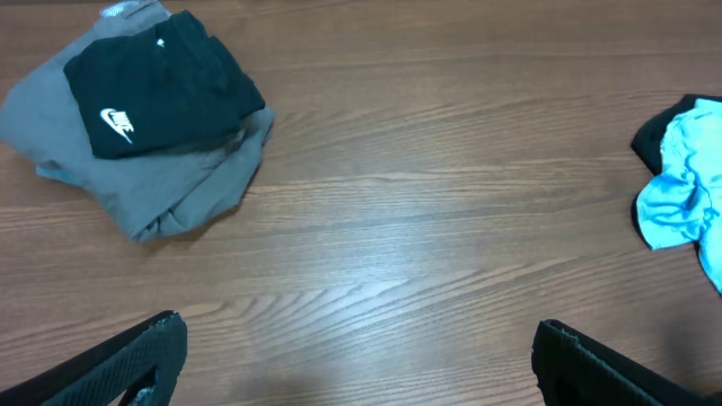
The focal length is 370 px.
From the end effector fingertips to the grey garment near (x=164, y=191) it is 41 cm.
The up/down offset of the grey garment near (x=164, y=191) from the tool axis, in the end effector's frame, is 11 cm down.
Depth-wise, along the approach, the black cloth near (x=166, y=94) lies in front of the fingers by 37 cm.
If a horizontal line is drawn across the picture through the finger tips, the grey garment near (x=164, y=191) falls above it.
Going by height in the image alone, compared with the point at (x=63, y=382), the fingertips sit higher.
